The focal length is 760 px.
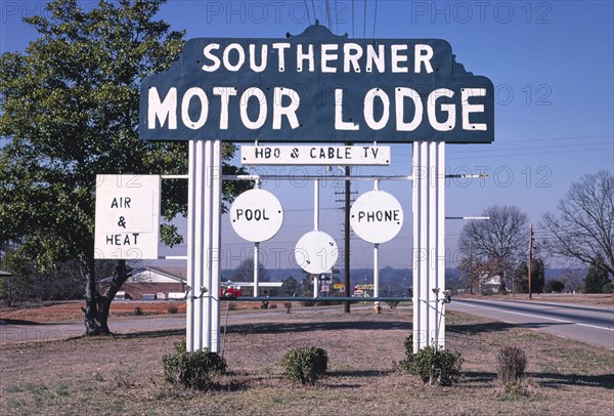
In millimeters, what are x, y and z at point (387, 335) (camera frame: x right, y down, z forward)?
(2581, 4093, 24453)

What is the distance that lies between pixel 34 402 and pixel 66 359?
24.4 feet

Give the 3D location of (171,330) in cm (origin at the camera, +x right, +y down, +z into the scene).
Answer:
(-526, 474, 2953)

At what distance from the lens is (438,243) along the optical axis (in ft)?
38.5

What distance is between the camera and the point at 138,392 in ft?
36.3

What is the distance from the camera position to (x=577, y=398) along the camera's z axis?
35.7 feet

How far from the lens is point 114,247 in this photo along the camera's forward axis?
465 inches

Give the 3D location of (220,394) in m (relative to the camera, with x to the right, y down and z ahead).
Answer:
(-1.23, 2.65, 10.82)

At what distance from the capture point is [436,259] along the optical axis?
11.7 metres

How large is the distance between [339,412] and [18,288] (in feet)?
170

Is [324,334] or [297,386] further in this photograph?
[324,334]

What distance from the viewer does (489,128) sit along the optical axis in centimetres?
1191

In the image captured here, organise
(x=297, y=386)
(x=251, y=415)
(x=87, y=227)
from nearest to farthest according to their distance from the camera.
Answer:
(x=251, y=415) → (x=297, y=386) → (x=87, y=227)

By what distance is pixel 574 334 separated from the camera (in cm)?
2609

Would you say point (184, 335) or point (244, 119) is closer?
point (244, 119)

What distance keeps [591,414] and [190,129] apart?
7.03 meters

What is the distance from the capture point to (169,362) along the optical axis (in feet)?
36.8

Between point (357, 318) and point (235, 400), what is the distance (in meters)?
25.4

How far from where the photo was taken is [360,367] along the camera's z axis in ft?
46.0

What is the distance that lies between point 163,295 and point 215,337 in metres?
67.7

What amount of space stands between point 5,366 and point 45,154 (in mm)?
8233

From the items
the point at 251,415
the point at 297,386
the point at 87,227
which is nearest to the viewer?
the point at 251,415

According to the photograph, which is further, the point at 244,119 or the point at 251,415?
the point at 244,119
